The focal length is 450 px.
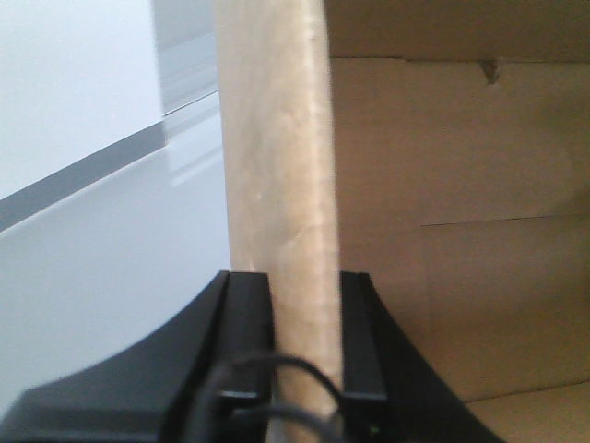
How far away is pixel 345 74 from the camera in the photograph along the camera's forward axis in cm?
34.1

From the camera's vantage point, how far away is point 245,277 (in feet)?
0.353

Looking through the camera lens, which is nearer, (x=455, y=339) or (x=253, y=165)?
(x=253, y=165)

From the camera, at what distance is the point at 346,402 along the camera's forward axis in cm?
7.2

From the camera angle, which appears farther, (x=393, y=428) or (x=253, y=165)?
(x=253, y=165)

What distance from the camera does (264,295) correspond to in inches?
3.95

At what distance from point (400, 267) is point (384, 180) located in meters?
0.066

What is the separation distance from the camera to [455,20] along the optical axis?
11.95 inches

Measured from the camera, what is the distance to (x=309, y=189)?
0.085 metres

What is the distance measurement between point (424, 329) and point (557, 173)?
17.4cm

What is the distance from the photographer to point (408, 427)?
6.3cm

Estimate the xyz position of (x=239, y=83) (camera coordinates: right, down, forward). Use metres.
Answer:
(-0.014, -0.037, 0.144)

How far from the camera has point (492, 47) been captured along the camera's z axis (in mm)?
345

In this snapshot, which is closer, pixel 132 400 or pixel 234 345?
pixel 132 400

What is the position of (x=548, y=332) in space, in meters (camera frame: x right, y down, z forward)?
(0.201, 0.100, 0.350)

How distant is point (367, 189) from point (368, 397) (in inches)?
10.99

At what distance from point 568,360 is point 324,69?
365 mm
